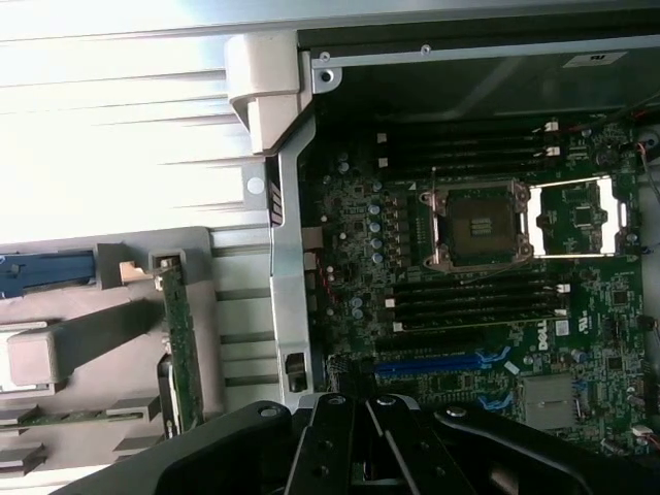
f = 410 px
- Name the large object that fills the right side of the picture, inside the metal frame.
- a computer motherboard
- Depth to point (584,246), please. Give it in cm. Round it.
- I'd say 35 cm.
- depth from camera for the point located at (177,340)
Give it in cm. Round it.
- Roughly 30 cm from the viewpoint.
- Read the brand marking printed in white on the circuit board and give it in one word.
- Dell
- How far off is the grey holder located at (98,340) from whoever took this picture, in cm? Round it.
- 27 cm or so.
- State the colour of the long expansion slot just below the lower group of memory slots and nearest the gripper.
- blue
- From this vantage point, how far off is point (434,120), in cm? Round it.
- It's about 34 cm away.
